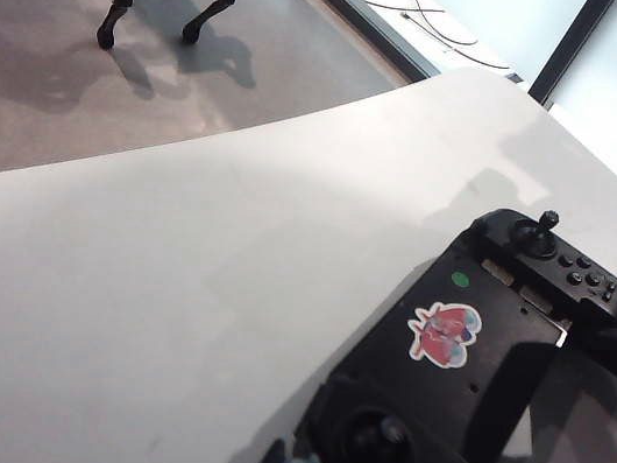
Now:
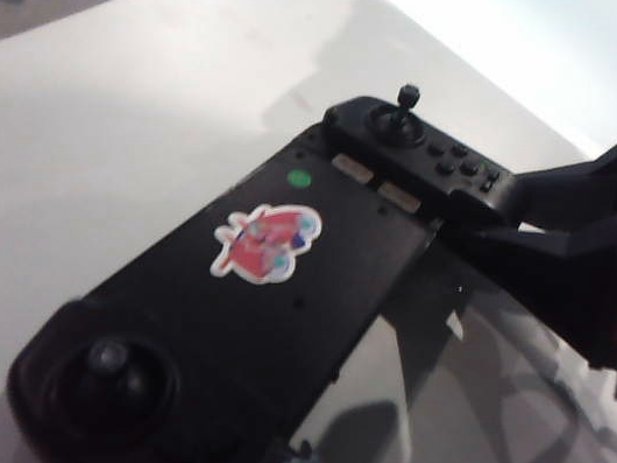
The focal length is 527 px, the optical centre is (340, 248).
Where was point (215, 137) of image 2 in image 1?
[406, 206]
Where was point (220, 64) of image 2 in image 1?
[417, 156]
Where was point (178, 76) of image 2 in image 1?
[387, 160]
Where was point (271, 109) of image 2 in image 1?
[449, 192]
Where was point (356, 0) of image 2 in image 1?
[530, 118]
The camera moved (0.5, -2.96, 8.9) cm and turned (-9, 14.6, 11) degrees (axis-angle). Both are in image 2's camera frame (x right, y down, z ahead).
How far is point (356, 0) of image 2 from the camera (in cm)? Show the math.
In image 1: (530, 118)
Lens distortion: small
Without the rotation = (530, 118) rotated by (9, -14.6, -11) degrees = (359, 13)
Shift in y = 13 - 0 = 13 px
Pixels from centre = 13 - 248 = -235 px
Depth = (focal length * move down - pixels from centre * move ahead) / shift = (527 * (-2.96) - (-235) * 8.9) / 13 = (-1559.92 - (-2091.5)) / 13 = 531.58 / 13 = 40.9 cm
